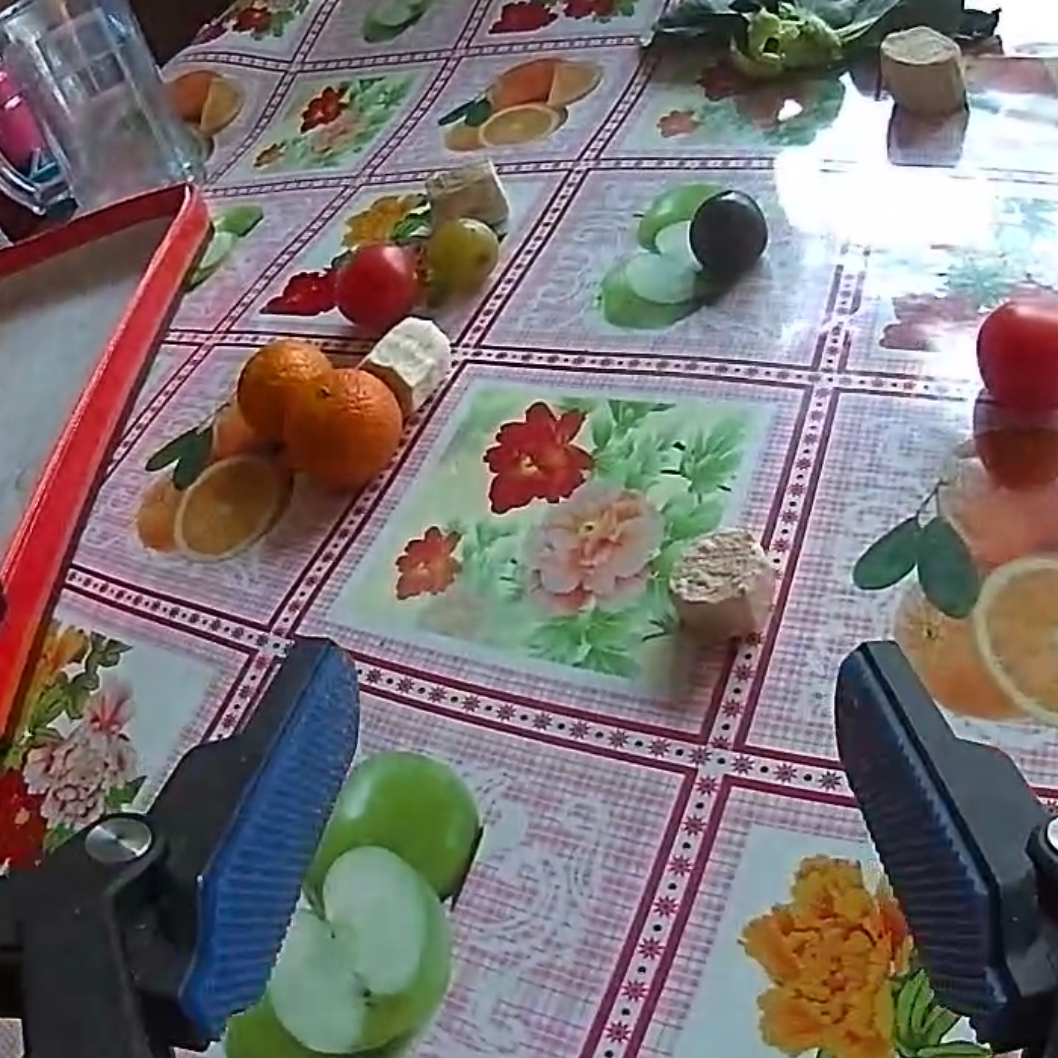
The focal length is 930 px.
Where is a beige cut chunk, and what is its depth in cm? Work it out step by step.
Position in the image: (721, 590)
Edges: (722, 531), (722, 640)
Size in the image = 640 - 531 = 109 px
Actual size ≈ 2.5 cm
Distance from the camera = focal length × actual size / size in the image = 930 × 2.5 / 109 = 21.3 cm
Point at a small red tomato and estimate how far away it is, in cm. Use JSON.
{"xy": [1033, 351], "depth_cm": 22.5}
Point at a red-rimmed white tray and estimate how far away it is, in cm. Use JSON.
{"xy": [24, 351], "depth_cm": 40.6}
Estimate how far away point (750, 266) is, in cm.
31.5
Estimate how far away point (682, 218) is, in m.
0.347
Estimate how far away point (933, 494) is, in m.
0.227
